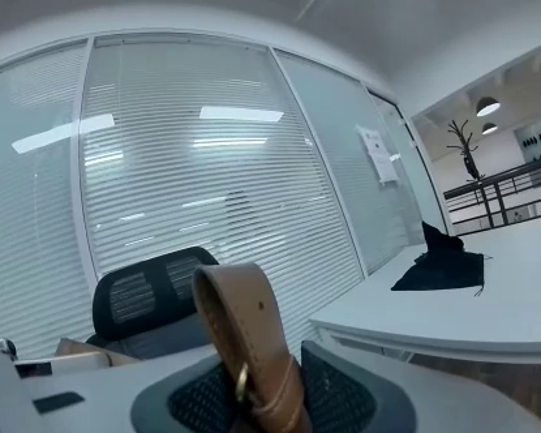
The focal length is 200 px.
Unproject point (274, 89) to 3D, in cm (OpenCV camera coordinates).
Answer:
(2.1, -73.8, 106.0)

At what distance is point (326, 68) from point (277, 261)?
171.4 centimetres

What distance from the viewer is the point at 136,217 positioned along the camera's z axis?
1.850 feet

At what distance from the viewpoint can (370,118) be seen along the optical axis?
157.5 cm

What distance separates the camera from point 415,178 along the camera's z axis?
71.01 inches

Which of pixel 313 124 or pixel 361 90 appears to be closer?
pixel 313 124

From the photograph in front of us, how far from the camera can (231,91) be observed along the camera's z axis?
2.972 ft

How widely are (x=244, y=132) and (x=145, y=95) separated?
0.455 m

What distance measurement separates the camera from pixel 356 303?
0.690 m

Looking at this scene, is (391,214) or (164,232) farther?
(391,214)

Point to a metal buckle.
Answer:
[244, 382]

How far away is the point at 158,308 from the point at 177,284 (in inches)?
3.15

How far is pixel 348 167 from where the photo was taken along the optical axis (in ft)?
3.773

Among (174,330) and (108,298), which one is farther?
(174,330)

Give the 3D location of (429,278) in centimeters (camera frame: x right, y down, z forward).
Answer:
(60.3, 21.9, 59.9)

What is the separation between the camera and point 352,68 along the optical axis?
69.37 inches

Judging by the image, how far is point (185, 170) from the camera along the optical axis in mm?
687

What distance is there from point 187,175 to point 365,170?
3.606 feet
